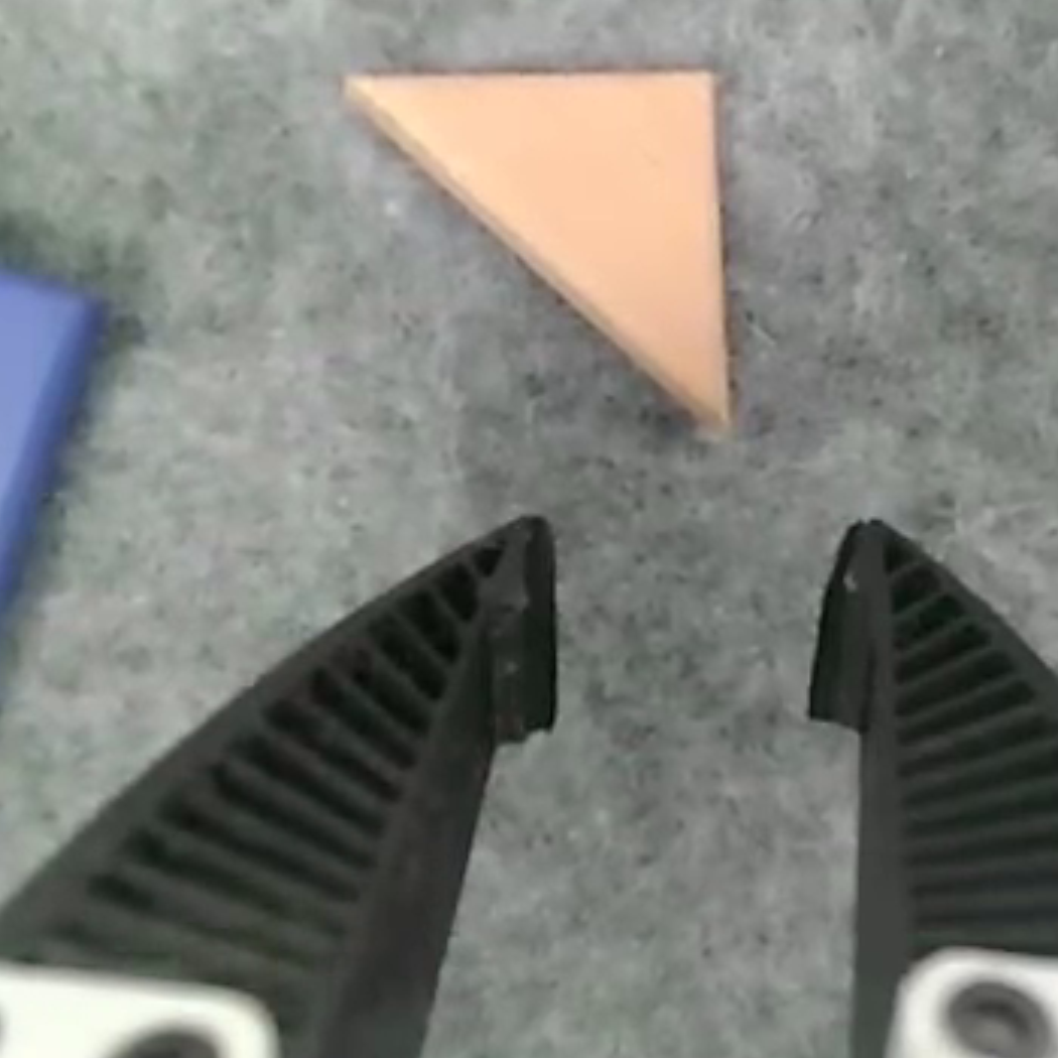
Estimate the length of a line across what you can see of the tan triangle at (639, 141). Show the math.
True size ≈ 2.5 cm
Edges: (528, 263), (706, 69)
Size in pixels = √((706 - 528)² + (263 - 69)²) = 263 px
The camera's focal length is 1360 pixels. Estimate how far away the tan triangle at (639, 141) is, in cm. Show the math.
Distance = focal length × true size / size in pixels = 1360 × 2.5 / 263 = 12.9 cm
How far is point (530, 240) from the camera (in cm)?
12.7
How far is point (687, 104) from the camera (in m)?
0.129
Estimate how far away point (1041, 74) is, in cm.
14.4
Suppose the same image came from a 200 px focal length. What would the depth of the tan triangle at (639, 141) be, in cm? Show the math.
Distance = focal length × true size / size in pixels = 200 × 2.5 / 263 = 1.9 cm
